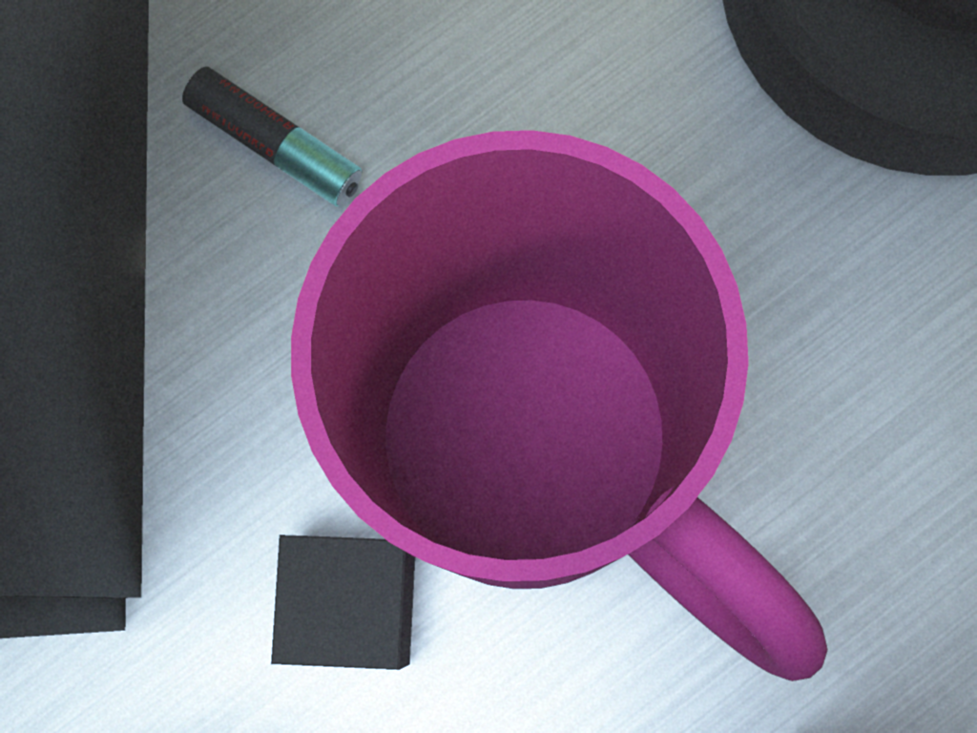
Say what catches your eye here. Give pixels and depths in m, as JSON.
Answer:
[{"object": "battery", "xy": [272, 136], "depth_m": 0.328}]

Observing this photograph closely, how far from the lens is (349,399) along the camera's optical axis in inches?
10.19

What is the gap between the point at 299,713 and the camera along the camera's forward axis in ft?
1.041

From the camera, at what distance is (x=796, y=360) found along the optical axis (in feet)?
1.071

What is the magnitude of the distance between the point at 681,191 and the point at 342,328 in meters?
0.120

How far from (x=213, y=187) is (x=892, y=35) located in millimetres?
154

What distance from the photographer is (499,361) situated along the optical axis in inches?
12.77

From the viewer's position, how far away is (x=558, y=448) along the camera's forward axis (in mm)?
321

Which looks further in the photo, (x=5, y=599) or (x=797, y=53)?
(x=797, y=53)

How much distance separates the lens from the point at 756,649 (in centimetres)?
26.2

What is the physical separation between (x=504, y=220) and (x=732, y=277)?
0.057 m

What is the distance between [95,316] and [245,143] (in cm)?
6.0

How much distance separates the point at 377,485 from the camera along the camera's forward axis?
26.6cm

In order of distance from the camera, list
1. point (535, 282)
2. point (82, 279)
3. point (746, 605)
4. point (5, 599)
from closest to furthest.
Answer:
point (746, 605), point (5, 599), point (82, 279), point (535, 282)

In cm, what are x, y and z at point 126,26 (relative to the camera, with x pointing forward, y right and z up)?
(32.4, -8.1, 7.6)

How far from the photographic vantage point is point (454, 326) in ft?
1.069

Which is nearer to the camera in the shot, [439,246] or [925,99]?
[439,246]

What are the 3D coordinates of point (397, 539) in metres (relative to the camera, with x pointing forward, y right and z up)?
(0.209, -0.013, -0.025)
